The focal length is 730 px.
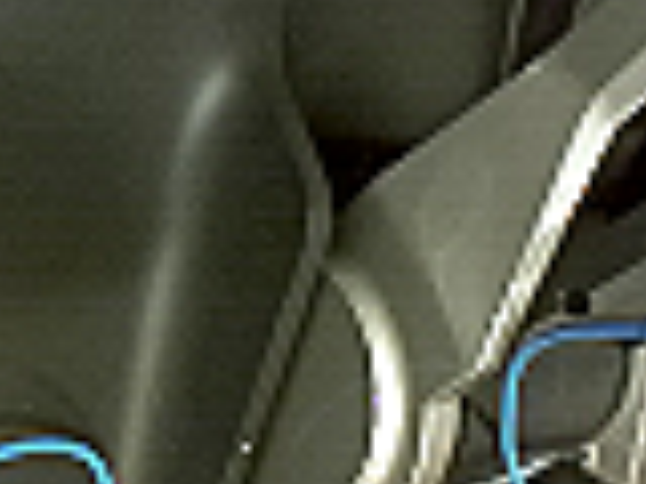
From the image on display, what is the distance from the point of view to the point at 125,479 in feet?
0.920

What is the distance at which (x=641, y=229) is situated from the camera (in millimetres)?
217

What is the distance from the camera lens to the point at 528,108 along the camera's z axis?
0.231 meters

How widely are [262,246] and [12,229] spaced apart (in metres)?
0.083

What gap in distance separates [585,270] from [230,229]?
0.118 metres

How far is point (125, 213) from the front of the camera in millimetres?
247

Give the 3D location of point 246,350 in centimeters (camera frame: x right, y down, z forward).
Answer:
(-2.8, 4.0, 26.2)

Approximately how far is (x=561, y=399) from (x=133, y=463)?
17.7cm

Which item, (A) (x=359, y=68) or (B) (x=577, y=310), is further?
(A) (x=359, y=68)

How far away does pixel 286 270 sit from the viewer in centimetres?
25.2

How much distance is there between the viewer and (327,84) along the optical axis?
0.324 meters

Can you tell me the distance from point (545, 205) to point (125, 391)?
0.163 meters

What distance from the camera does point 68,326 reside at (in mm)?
246

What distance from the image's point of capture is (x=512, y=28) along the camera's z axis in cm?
38.5

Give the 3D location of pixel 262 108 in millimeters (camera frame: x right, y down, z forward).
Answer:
(-22, -47, 255)

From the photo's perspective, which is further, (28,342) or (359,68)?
(359,68)

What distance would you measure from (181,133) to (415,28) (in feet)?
0.481

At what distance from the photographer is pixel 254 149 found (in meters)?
0.254

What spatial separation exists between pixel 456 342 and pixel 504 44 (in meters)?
0.209

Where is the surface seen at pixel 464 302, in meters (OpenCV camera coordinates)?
(0.045, 0.019, 0.236)
